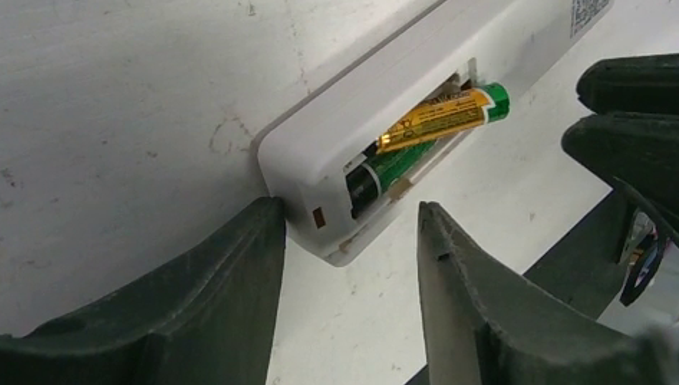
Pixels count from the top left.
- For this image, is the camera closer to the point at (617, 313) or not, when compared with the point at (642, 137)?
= no
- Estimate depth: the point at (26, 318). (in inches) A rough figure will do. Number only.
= 5
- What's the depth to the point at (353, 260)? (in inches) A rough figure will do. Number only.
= 8
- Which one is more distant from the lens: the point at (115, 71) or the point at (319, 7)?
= point at (319, 7)
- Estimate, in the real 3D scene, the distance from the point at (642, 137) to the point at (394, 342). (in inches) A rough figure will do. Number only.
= 5
